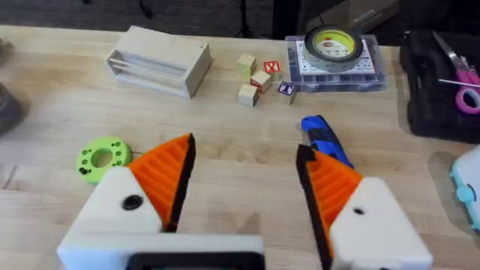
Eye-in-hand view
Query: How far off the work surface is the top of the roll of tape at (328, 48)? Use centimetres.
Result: 6.3
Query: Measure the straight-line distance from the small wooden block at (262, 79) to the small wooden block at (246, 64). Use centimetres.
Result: 5.2
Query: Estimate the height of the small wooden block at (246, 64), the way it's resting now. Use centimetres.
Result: 3.1
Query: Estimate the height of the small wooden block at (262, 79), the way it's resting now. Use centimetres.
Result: 3.2
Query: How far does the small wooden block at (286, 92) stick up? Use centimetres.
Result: 3.1
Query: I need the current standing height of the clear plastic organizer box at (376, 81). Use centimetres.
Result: 3.5
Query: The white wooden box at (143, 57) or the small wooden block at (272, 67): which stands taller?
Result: white wooden box
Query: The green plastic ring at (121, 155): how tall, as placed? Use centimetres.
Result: 2.1
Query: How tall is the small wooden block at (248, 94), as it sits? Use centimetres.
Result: 3.1
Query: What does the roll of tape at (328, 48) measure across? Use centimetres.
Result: 11.1
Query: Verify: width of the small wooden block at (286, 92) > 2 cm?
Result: yes
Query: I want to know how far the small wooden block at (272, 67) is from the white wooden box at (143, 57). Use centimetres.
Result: 26.0
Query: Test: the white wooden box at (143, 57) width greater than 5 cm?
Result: yes
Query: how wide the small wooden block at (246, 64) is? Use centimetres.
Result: 4.0
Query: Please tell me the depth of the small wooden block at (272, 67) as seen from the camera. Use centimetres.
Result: 55.6
